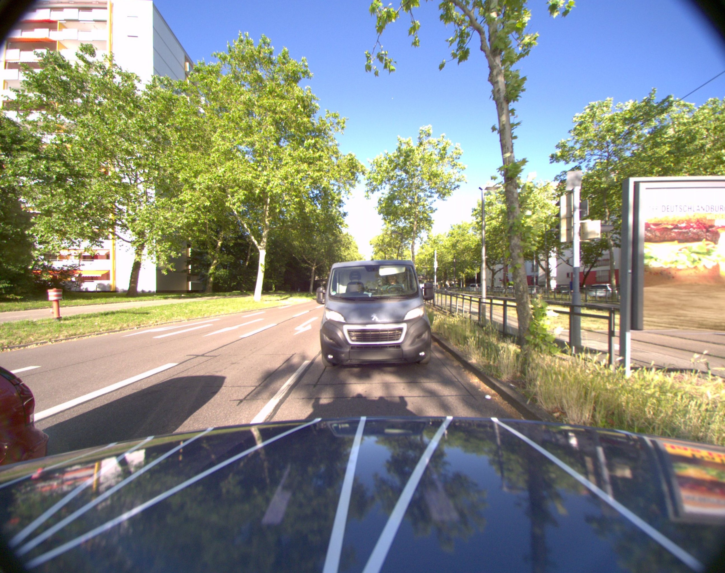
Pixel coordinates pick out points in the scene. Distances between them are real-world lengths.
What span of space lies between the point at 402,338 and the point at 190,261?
41.1 metres

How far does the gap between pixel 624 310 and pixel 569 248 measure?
299 cm

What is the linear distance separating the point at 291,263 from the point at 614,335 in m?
54.3

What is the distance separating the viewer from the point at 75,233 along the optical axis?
13482 mm

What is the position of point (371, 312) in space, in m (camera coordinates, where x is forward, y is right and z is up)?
(4.50, 0.13, -0.41)

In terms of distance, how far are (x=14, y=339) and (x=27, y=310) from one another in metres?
7.81

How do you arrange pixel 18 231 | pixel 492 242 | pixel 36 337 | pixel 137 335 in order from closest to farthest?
pixel 36 337
pixel 137 335
pixel 18 231
pixel 492 242

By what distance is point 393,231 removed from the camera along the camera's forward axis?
2660cm

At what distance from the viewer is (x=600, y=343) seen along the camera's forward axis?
6.59m

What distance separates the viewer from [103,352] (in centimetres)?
721

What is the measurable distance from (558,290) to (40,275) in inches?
1397

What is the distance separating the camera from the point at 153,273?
34.8m

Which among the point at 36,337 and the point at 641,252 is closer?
the point at 641,252

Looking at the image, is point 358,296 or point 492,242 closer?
point 358,296

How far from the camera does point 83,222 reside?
14.8 meters

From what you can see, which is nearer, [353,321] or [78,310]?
[353,321]

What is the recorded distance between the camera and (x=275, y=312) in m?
17.8

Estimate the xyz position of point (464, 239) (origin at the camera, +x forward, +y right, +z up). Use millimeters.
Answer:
(40925, 16102, 7940)

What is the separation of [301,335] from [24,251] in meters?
17.7

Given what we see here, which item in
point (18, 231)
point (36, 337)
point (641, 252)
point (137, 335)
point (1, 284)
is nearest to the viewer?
point (641, 252)

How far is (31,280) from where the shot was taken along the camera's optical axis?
15020 millimetres

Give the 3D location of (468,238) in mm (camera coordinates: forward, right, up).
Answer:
(43397, 17879, 8679)

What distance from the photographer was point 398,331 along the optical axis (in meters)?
4.18
